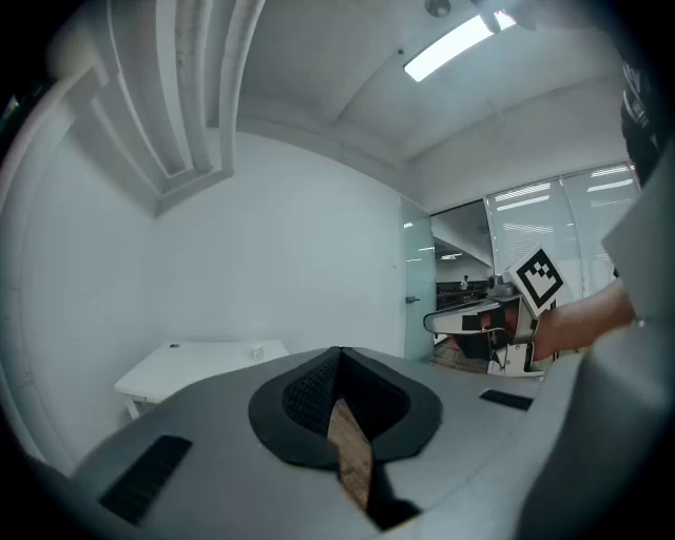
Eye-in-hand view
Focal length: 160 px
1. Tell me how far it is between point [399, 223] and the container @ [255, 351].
~209.7 cm
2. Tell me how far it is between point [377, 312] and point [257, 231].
~140.4 cm
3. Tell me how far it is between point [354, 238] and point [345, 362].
~157.7 cm
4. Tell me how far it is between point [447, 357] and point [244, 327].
~276.2 cm
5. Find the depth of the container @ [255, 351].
~72.9 cm
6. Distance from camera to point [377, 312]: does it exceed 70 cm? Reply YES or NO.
YES
